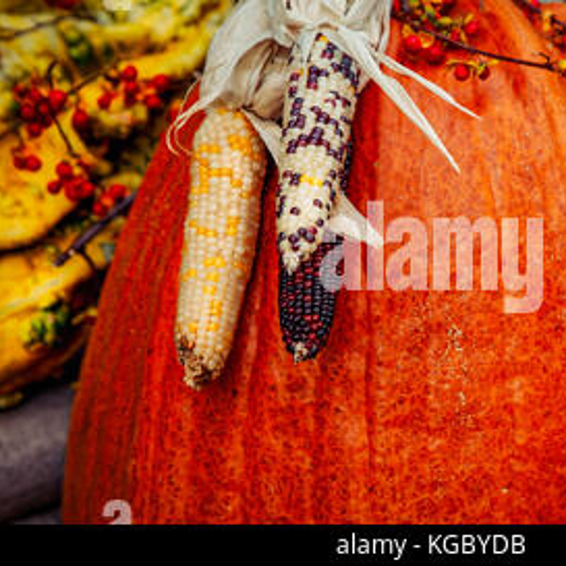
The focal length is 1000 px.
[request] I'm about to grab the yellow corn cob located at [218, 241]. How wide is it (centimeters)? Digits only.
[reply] 3.4
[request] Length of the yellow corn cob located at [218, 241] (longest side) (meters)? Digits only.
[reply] 0.140
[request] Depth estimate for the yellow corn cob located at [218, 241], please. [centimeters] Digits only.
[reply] 49.6
